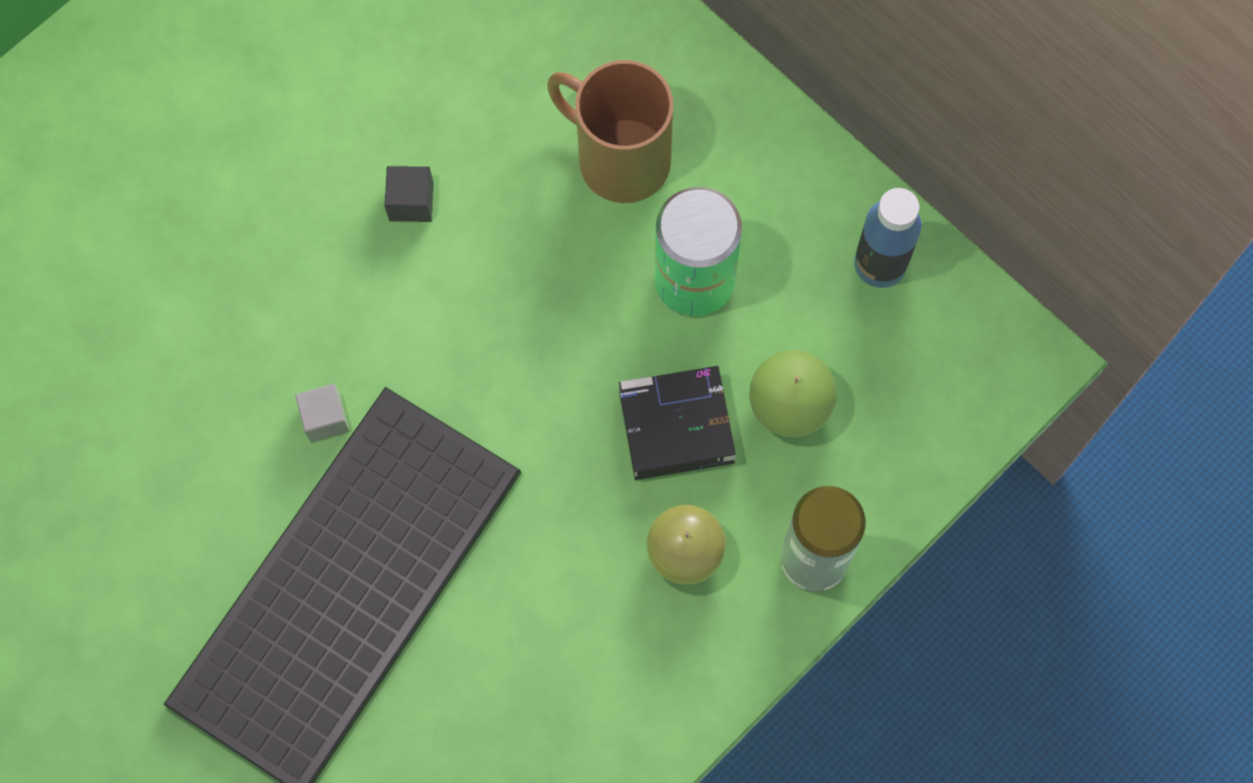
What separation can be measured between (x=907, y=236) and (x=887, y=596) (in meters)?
1.002

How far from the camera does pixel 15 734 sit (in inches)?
59.62

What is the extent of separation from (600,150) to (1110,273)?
24.92 inches

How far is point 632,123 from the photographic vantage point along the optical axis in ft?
5.438

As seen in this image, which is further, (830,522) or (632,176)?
(632,176)

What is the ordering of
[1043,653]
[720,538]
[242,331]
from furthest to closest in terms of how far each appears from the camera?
[1043,653] → [242,331] → [720,538]

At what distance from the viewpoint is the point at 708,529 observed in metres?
1.505

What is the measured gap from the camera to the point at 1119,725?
2402 mm

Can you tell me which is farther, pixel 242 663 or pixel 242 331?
pixel 242 331

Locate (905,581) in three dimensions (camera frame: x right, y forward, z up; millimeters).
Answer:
(348, 2456, -237)

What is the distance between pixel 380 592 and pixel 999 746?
1.112m

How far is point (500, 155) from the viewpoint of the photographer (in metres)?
1.654

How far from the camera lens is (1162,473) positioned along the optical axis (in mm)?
2495

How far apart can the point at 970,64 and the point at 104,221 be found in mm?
799

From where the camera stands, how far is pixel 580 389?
1.593 meters

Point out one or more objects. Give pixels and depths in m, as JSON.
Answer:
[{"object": "can", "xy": [822, 537], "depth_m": 1.419}, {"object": "keyboard", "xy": [343, 590], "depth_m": 1.529}]

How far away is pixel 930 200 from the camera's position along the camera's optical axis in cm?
214.0

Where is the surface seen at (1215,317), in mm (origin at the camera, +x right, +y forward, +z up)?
(762, 2556, 96)
